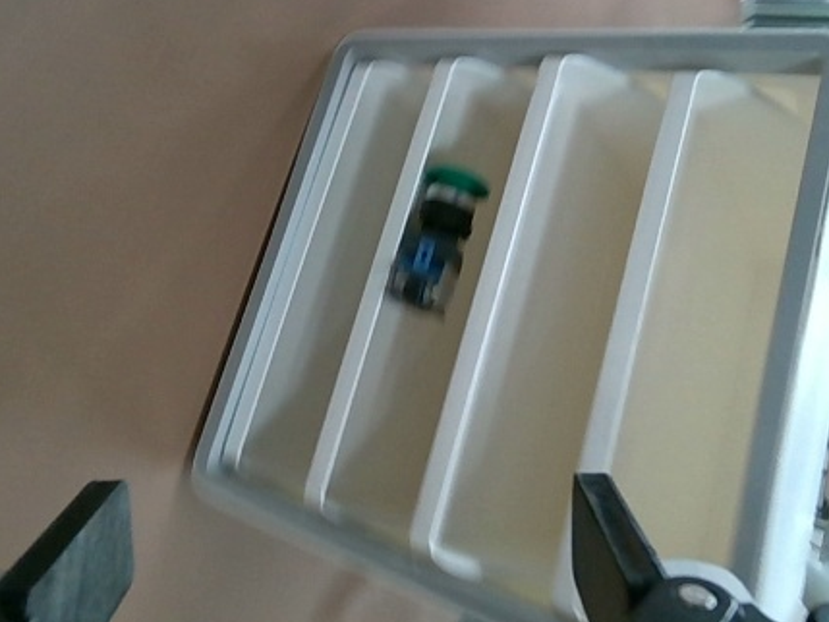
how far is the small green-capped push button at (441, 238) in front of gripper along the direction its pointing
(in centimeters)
Still 24.3 cm.

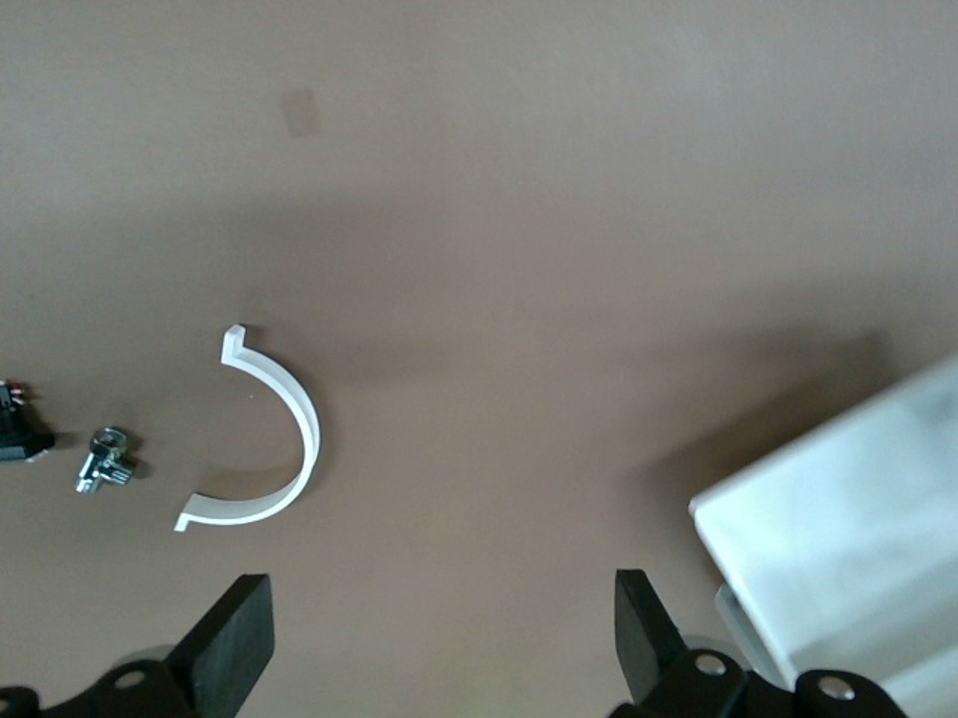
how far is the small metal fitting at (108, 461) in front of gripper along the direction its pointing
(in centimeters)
Still 30.9 cm.

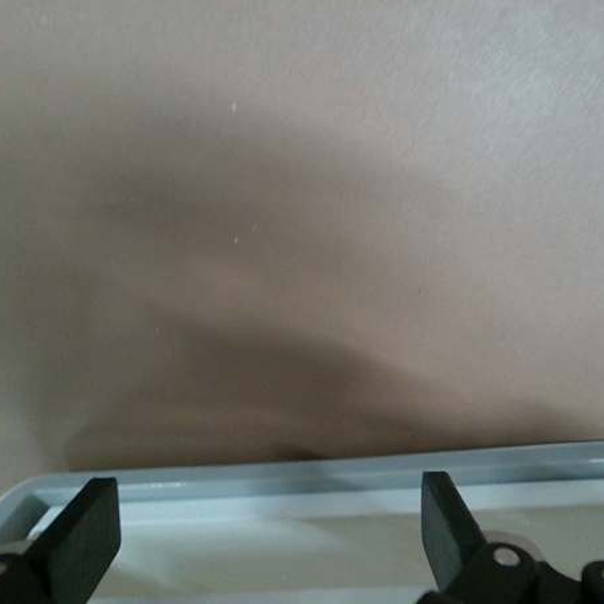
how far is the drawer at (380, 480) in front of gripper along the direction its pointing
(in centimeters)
Still 3.0 cm.

